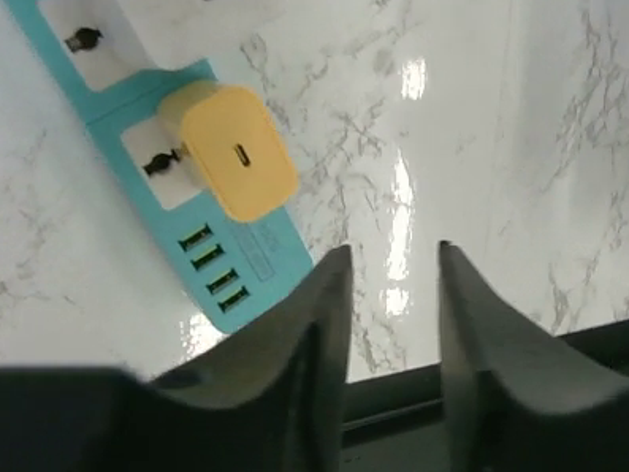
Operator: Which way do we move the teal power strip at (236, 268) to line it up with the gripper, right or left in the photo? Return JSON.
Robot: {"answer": "right"}
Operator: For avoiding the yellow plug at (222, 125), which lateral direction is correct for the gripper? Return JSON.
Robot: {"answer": "right"}
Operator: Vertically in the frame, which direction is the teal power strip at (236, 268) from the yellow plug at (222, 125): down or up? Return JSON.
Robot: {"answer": "down"}
